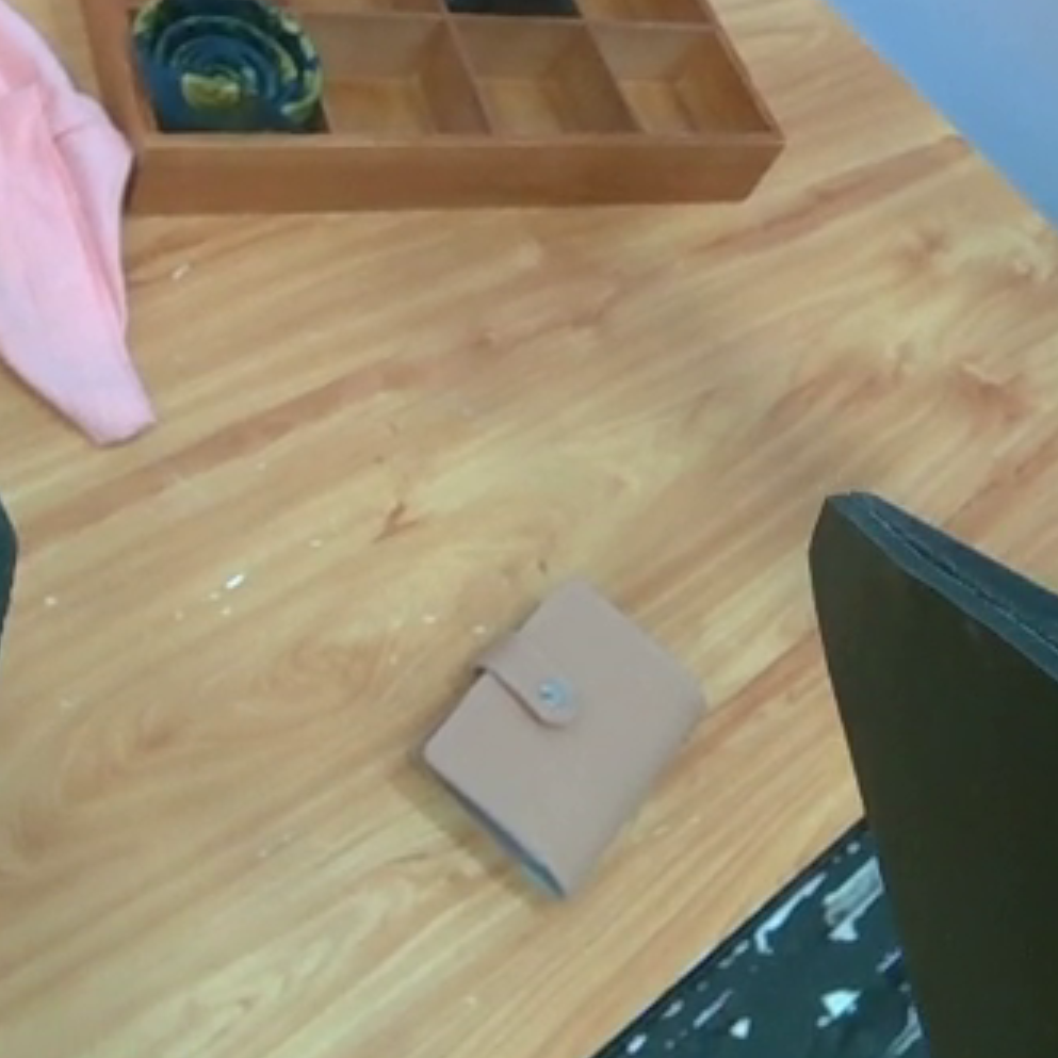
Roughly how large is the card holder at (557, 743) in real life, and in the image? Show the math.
True size ~ 7.9 cm
Opposite edges: (481, 661), (643, 801)
Apparent size = sqrt((643 - 481)**2 + (801 - 661)**2) = 214 px
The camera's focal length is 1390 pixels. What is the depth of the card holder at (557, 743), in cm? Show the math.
Distance = focal length * true size / apparent size = 1390 * 7.9 / 214 = 51.3 cm
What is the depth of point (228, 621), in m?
0.53
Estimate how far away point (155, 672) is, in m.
0.51
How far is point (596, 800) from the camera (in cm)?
50.5
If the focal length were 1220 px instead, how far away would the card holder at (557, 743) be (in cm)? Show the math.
Distance = focal length * true size / apparent size = 1220 * 7.9 / 214 = 45.0 cm
